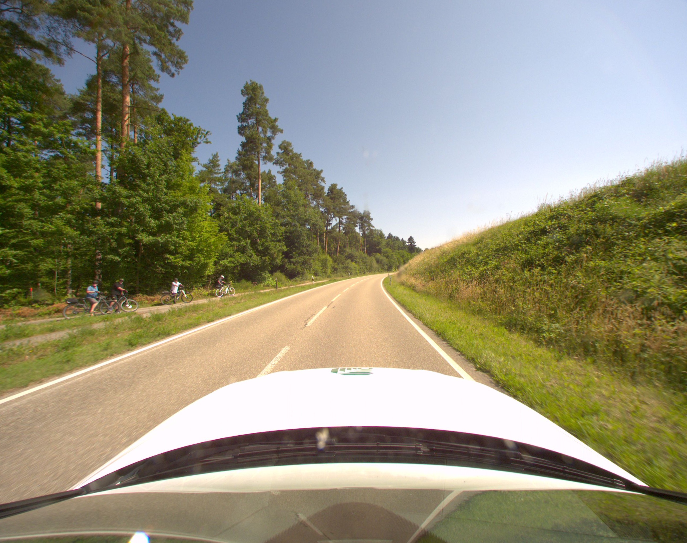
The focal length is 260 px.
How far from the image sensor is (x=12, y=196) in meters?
11.6

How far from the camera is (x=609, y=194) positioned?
9.60 m

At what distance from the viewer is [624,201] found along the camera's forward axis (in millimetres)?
8710

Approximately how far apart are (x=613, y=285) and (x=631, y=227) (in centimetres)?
281

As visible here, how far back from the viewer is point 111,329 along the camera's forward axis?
742cm

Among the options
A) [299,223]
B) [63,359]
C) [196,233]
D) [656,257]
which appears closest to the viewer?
[63,359]

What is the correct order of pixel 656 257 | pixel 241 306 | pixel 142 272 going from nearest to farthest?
pixel 656 257
pixel 241 306
pixel 142 272

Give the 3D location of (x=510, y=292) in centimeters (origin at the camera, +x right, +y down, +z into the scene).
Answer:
(543, 74, 863)

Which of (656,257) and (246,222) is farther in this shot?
(246,222)

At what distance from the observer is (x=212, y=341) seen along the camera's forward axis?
5.57 meters

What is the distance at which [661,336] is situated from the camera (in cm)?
383

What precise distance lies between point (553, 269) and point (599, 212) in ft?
7.48

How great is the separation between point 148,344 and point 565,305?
9403 millimetres

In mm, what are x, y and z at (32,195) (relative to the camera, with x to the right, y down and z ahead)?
(-15548, -3640, 12647)

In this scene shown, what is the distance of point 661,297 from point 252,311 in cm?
1047

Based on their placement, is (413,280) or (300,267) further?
(300,267)

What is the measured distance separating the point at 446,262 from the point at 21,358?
17.8m

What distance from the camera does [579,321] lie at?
494 cm

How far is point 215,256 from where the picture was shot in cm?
2226

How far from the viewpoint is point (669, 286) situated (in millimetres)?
4548

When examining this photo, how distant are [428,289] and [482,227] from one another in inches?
304

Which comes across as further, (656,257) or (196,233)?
(196,233)

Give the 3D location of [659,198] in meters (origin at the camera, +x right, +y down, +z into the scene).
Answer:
(9.41, -2.12, 7.78)
